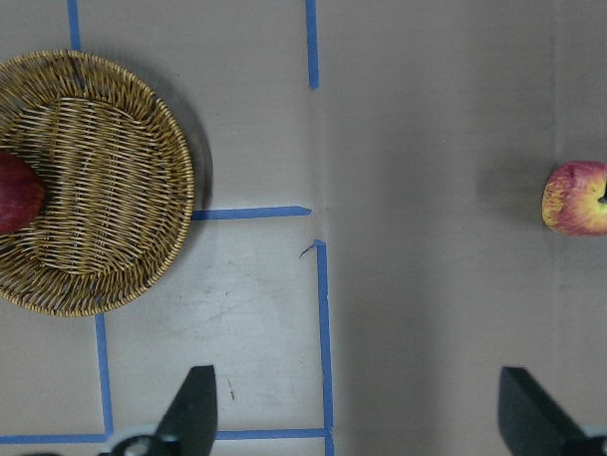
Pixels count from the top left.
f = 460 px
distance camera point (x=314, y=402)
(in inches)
The depth is 19.0 inches.
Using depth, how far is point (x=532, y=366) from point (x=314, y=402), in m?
Straight line: 0.229 metres.
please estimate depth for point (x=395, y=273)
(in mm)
It's roughly 468 millimetres from the lens.
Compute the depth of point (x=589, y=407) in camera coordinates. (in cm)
About 47.4 centimetres.
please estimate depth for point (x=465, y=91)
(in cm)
About 45.1 centimetres from the camera.
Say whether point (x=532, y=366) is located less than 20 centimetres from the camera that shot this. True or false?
false
